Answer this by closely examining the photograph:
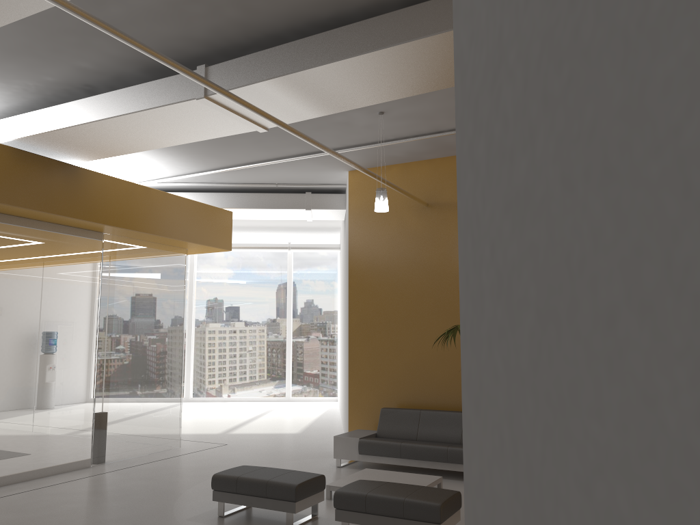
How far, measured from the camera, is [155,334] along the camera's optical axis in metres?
9.57

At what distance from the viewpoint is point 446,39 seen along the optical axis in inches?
187

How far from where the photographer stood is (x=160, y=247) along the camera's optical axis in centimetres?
977

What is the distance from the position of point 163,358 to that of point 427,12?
277 inches

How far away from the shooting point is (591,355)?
823 millimetres

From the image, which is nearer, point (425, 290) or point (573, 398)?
point (573, 398)

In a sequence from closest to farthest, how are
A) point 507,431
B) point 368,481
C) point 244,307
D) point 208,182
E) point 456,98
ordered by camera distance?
point 507,431 → point 456,98 → point 368,481 → point 208,182 → point 244,307

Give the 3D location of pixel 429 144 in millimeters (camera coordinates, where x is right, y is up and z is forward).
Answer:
(1134, 1679, 8632)

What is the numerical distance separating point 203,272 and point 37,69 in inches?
463

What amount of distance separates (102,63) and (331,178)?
485cm

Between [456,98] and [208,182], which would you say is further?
[208,182]

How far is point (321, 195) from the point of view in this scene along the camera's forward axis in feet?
36.4

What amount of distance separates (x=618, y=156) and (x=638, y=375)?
0.27 metres

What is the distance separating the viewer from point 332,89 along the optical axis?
222 inches

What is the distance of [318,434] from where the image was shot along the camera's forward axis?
11290mm

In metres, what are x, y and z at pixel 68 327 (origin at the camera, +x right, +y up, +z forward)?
(-3.81, -0.88, 8.21)

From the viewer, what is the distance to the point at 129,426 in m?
9.01

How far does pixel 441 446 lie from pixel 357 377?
2152 mm

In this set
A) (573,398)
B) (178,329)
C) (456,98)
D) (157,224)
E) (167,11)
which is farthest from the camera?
(178,329)

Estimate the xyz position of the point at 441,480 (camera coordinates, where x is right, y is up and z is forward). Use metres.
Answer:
(1.07, -2.55, 7.08)

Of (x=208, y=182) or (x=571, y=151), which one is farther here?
(x=208, y=182)

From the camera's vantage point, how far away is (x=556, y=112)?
95 cm

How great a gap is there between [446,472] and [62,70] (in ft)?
21.8
